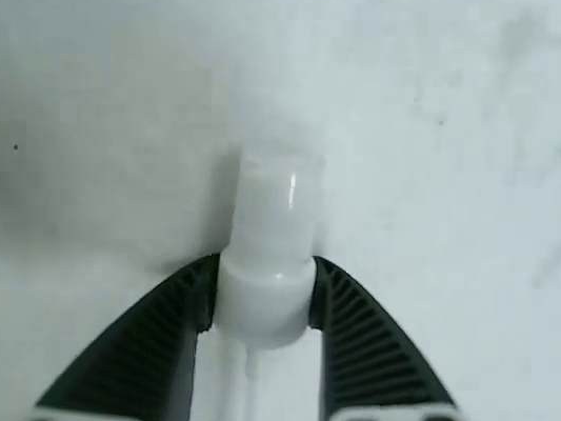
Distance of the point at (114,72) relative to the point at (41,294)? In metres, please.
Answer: Going straight from the point at (41,294) to the point at (114,72) covers 0.062 m.
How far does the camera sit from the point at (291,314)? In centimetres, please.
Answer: The point at (291,314) has a depth from the camera of 11.9 cm.
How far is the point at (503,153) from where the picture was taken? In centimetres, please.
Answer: The point at (503,153) is at a depth of 11.7 cm.
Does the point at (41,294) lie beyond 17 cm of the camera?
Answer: no
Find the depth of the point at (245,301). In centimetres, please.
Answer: From where the picture was taken, the point at (245,301) is about 11.7 cm away.
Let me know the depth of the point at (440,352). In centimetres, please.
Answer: The z-distance from the camera to the point at (440,352) is 13.9 cm.
